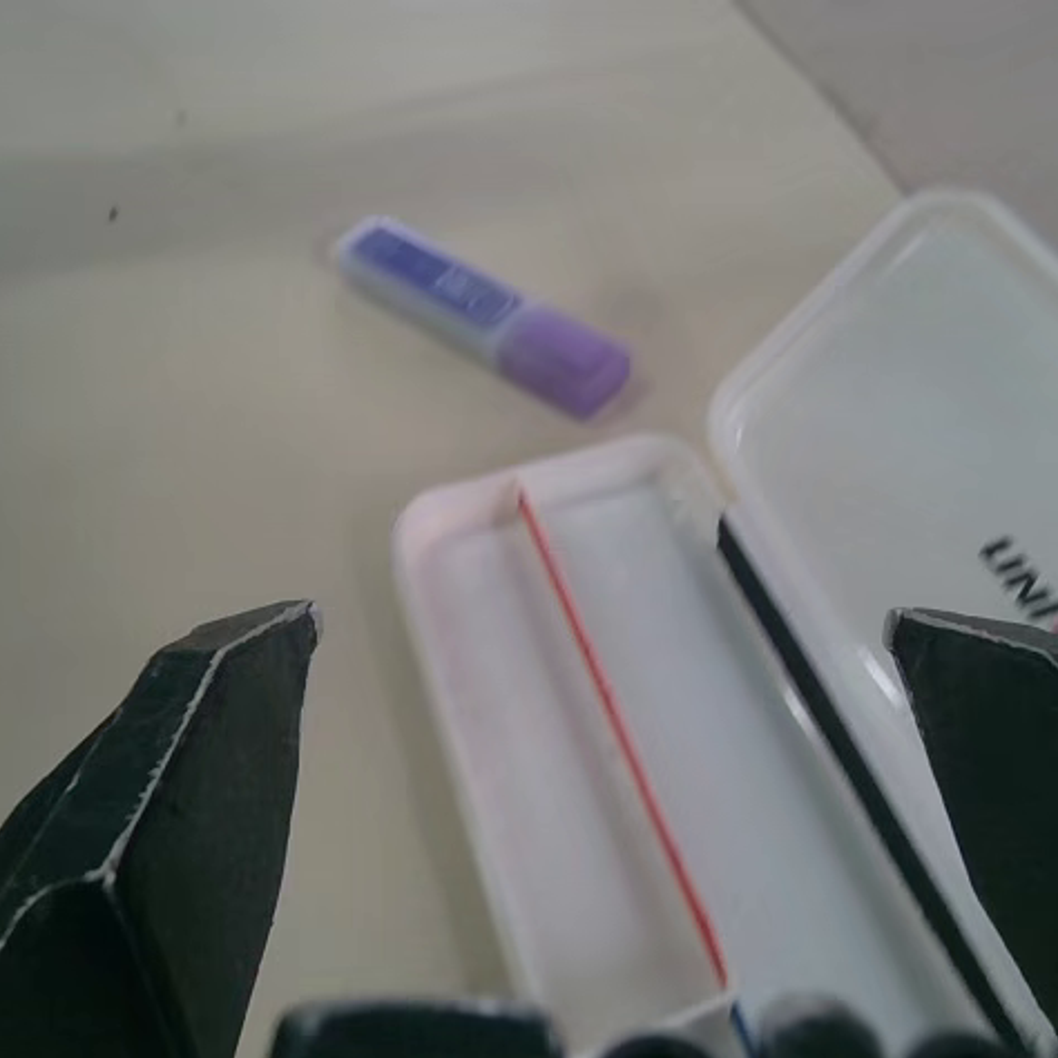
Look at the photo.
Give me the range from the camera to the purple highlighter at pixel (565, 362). 26.7 cm
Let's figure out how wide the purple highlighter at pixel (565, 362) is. 2.5 cm
